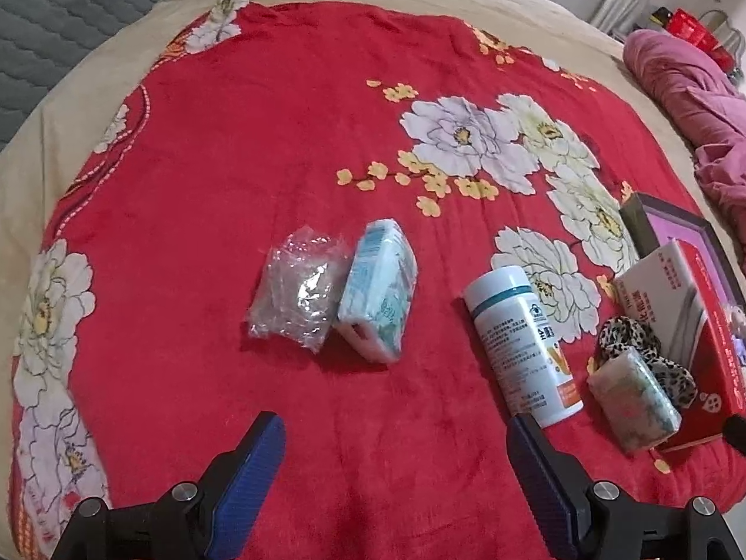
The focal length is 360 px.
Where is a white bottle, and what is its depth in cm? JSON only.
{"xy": [515, 330], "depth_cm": 22.2}
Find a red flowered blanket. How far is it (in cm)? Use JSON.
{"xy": [332, 118], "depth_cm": 31.6}
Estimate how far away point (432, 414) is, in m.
0.22
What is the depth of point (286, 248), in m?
0.20
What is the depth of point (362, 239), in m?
0.21
